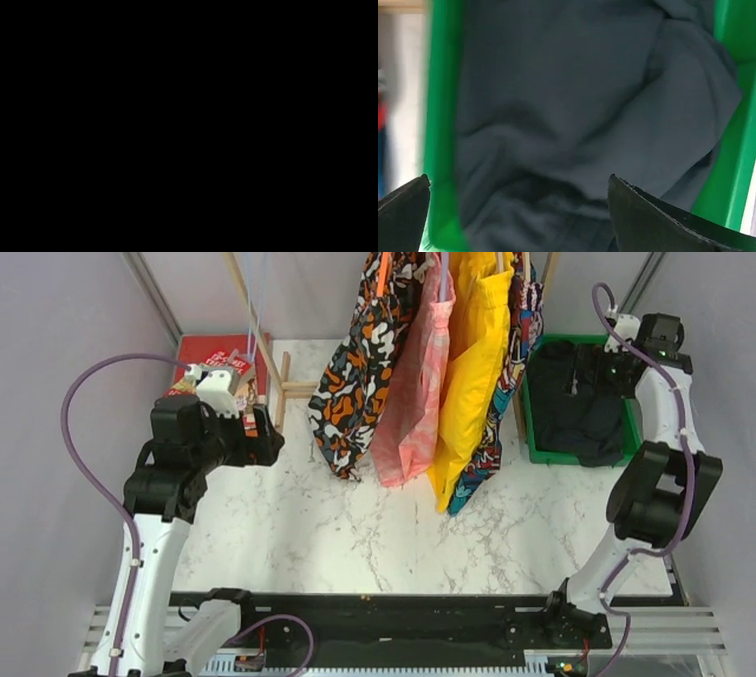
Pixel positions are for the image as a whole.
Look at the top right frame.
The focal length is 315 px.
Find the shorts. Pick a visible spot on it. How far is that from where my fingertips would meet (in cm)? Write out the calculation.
Where the fingertips would meet: at (517, 185), depth ≈ 14.9 cm
Shorts: at (587, 84), depth ≈ 24.8 cm
Ahead = object depth - fingertip depth = 24.8 - 14.9 = 9.9 cm
Right of the fingertips ≈ 5.4 cm
Down from the fingertips ≈ -6.5 cm
Distance = sqrt(ahead^2 + right^2 + down^2) = sqrt(9.9^2 + 5.4^2 + (-6.5)^2) = 13.0 cm
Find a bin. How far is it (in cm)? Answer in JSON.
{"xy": [445, 92], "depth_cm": 25.6}
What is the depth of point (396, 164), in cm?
32.2
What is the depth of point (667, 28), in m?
0.243
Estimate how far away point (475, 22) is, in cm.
26.0
